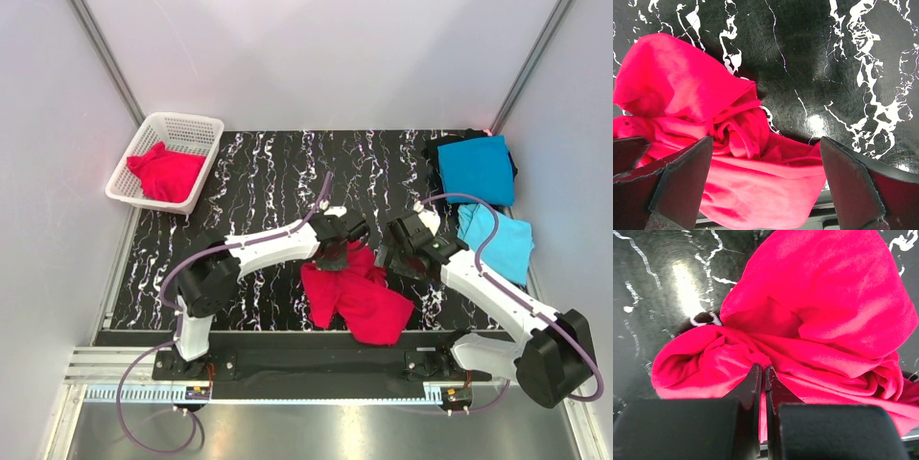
Given pixel (676, 324) and the red shirt near (818, 301), the farther one from the lens is pixel (676, 324).
Pixel (857, 357) is at a depth of 14.3 cm.
From where the picture was taken, pixel (729, 312) is about 14.1 cm away.
Judging by eye, pixel (708, 359) is 14.4 cm from the camera.
Relative to the camera, pixel (846, 285) sits at a depth of 12.6 cm.
